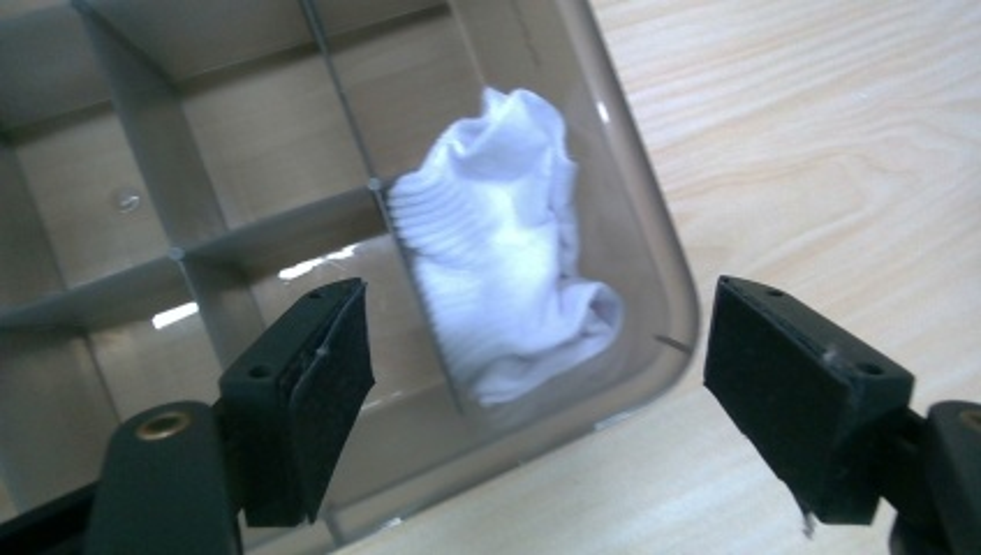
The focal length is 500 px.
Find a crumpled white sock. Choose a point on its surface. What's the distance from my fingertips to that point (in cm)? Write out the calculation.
Where the fingertips would meet: pixel (533, 311), depth ≈ 11.4 cm
Crumpled white sock: pixel (510, 278), depth ≈ 15.1 cm
Ahead = object depth − fingertip depth = 15.1 − 11.4 = 3.7 cm
Right of the fingertips ≈ -0.4 cm
Down from the fingertips ≈ -0.7 cm
Total distance = √(ahead² + right² + down²) = √(3.7² + (-0.4)² + (-0.7)²) = 3.8 cm
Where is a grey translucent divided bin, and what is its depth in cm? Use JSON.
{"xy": [648, 218], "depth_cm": 12.8}
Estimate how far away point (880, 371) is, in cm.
6.6
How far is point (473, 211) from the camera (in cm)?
15.0
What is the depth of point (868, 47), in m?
0.23
